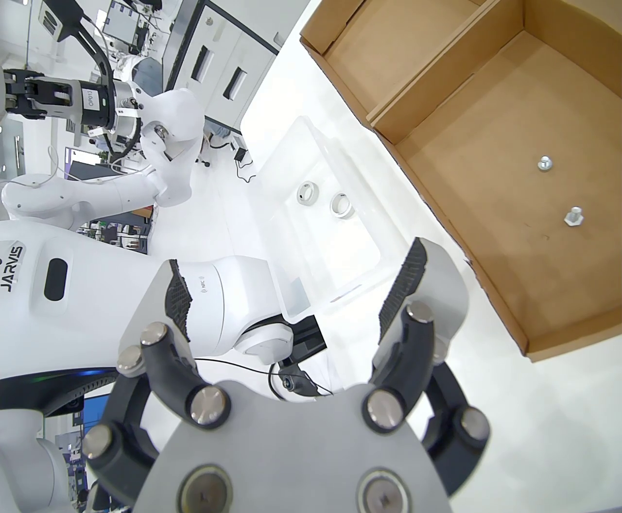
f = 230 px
So how far away from us is the table at pixel (509, 414) in this picture (mm)? No need to be exact. Reply in plain English.
230 millimetres from the camera.
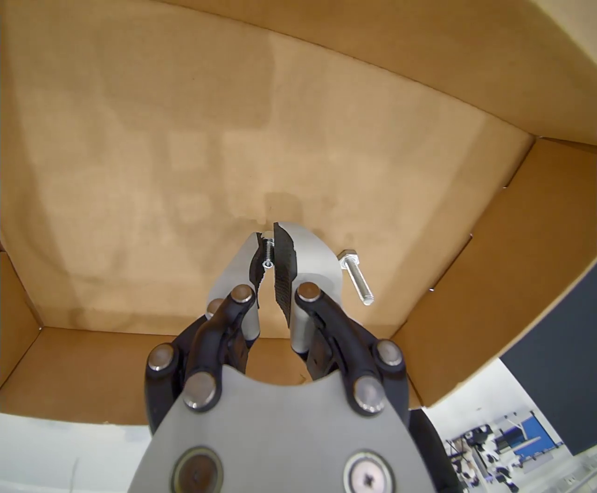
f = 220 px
So how far away from us is the spot at pixel (492, 402) in this picture (mm)? No need to be exact. Reply in plain English.
3727 millimetres from the camera.
